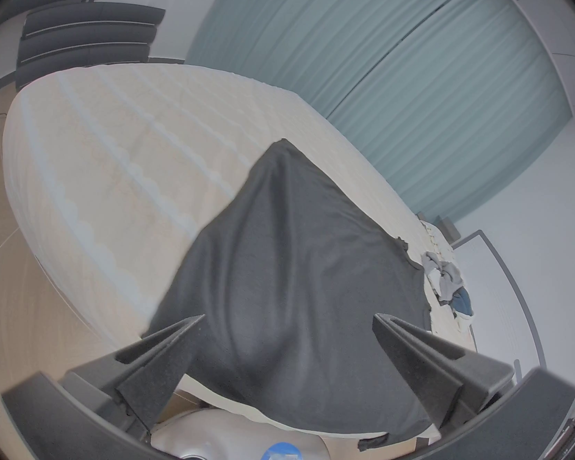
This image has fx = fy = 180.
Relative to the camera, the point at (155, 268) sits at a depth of 12.4 cm.
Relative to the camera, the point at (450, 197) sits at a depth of 142.5 cm.
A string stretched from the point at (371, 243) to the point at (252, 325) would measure 32.6 cm.
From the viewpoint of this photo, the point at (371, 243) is 38.1 cm away.
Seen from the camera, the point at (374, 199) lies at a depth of 62.7 cm.
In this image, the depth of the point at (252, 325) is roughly 14.7 cm.
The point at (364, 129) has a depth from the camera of 132.7 cm.
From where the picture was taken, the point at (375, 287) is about 30.0 cm away.
